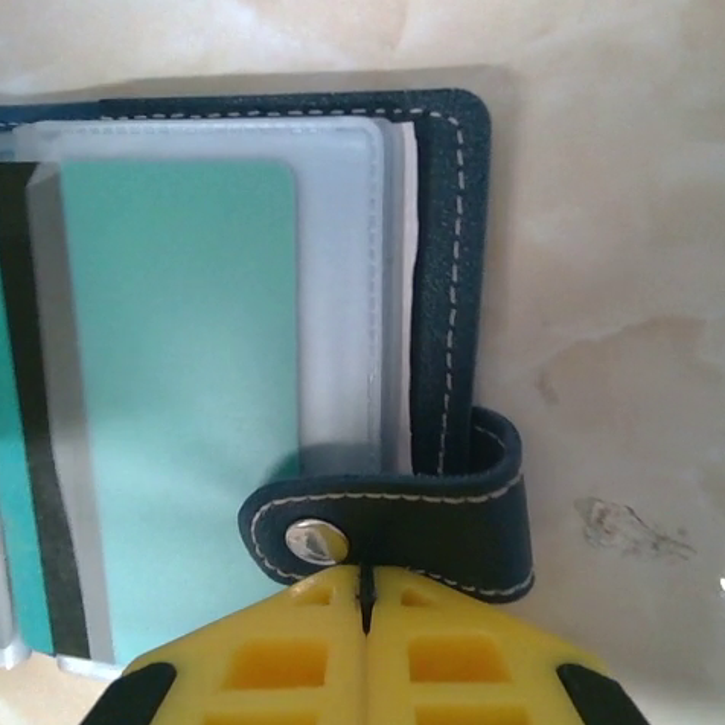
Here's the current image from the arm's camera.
- State whether the card holder at [448, 518] lies to the right or left of the teal card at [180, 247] as seen in the image. Format: JSON
- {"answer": "right"}
- Starting at the teal card in the picture, would you move down or up to reach the card holder at [448, 518]? Format: JSON
- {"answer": "down"}
